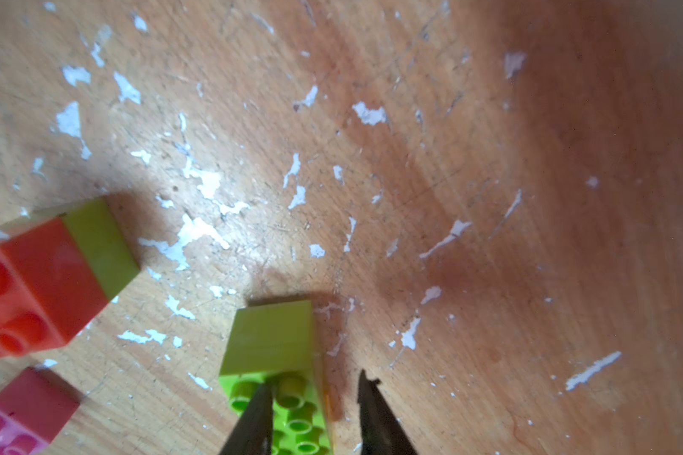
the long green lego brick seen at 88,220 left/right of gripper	left
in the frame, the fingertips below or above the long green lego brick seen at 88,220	below
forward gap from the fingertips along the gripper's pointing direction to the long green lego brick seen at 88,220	3 cm
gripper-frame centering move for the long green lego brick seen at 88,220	8 cm left, 5 cm up
